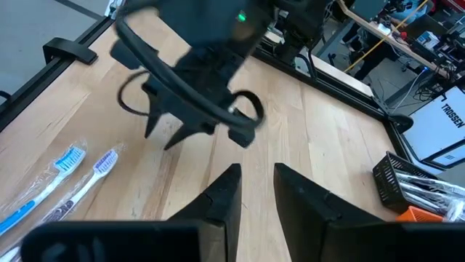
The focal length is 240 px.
Quick one: gripper-relative move to the blue handle at (22,212), all three components (cm)? No need to be exact.
=> left by 20 cm, down by 8 cm, forward by 7 cm
Figure out the distance from the fingertips to the orange bin at (415,215). Give it in cm. No need to be exact.
=> approximately 43 cm
Is the toothbrush at (68,163) leftwards compared to the claw?
=> yes
I'd like the distance from the camera to the toothbrush at (68,163). Give it in cm. No need to be exact.
=> approximately 24 cm
